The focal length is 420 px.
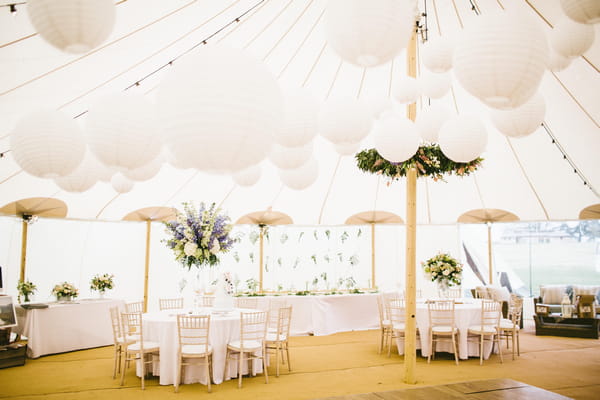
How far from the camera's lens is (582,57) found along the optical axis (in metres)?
5.09

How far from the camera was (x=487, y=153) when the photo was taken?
803 cm

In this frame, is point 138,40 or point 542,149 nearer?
point 138,40

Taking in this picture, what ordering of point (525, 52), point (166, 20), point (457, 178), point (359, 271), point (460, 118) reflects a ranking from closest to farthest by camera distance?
1. point (525, 52)
2. point (460, 118)
3. point (166, 20)
4. point (457, 178)
5. point (359, 271)

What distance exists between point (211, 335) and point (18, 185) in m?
4.24

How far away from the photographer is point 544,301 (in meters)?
9.77

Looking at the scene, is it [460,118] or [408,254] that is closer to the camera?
[460,118]

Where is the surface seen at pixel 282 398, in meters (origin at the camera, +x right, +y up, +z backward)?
(-0.19, -2.21, -4.66)

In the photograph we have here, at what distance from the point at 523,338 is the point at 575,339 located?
0.95 meters

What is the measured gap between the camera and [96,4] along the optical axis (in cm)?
161

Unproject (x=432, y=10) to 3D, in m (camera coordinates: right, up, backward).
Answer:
(1.71, 2.44, -5.41)

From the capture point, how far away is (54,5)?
155 cm

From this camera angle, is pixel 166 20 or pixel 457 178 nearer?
pixel 166 20

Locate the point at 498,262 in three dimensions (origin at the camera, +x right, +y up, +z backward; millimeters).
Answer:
(6144, -1935, -12992)

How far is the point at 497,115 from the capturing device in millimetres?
2666

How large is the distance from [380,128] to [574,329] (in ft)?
25.2

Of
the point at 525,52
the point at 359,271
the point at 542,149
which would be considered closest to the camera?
the point at 525,52

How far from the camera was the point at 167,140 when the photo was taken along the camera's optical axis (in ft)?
4.99

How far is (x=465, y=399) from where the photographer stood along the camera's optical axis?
7.89 ft

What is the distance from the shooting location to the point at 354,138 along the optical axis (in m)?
2.81

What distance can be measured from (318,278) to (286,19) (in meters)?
7.21

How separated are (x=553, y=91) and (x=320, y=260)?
6596mm

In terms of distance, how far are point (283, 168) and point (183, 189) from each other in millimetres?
6076
